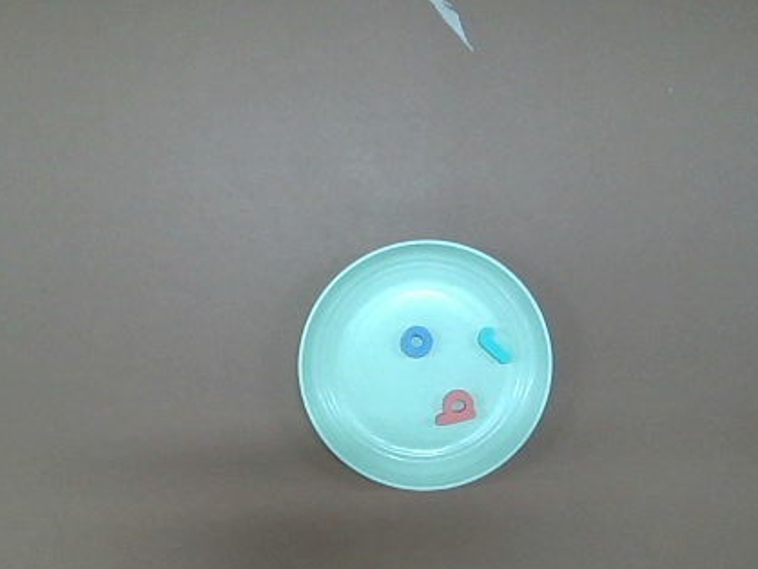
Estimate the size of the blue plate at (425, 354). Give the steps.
True span ≈ 19.6 cm
Edge pixels: (300, 366), (552, 366)
Apparent span = 552 - 300 = 252 px
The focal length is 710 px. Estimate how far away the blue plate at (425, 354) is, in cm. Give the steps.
Distance from the camera = focal length * true span / apparent span = 710 * 19.6 / 252 = 55.2 cm
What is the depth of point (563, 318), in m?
0.569
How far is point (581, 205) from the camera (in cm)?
56.1
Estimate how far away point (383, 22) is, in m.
0.552
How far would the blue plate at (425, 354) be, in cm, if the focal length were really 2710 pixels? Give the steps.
Distance from the camera = focal length * true span / apparent span = 2710 * 19.6 / 252 = 210.8 cm
